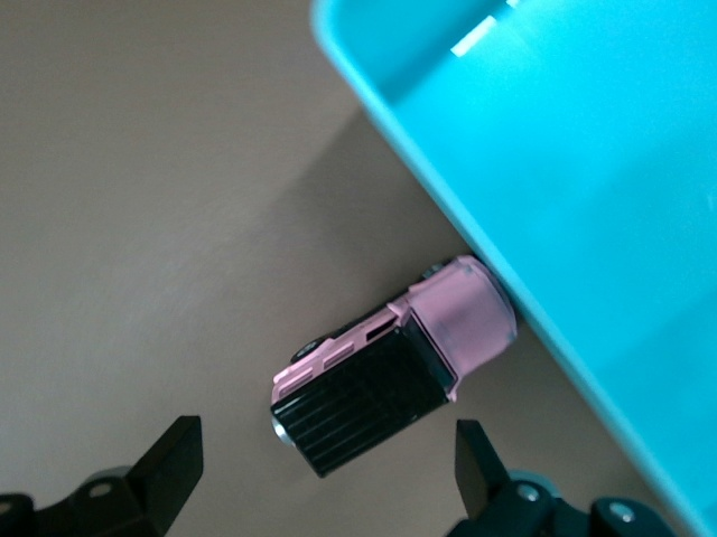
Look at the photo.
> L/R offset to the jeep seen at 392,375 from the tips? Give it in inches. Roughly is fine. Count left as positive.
-1
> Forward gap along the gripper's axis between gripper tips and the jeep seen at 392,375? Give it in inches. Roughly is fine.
1
